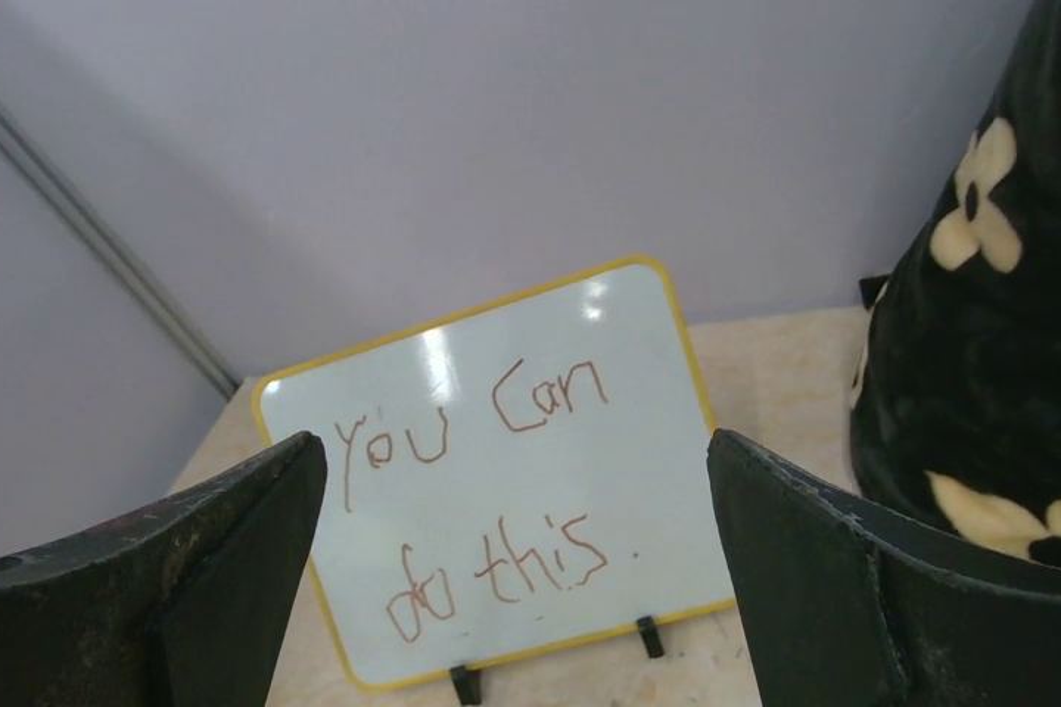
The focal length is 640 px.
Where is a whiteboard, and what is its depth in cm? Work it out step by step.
Pixel: (517, 533)
Edge pixels: (453, 318), (558, 647)
Size in pixels = √((558 − 453)² + (647 − 318)²) = 345 px
True size ≈ 27.6 cm
Distance = focal length × true size ÷ size in pixels = 640 × 27.6 ÷ 345 = 51.2 cm
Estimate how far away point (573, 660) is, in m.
0.53
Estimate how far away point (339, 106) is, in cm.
68.3
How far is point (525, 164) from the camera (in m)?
0.69
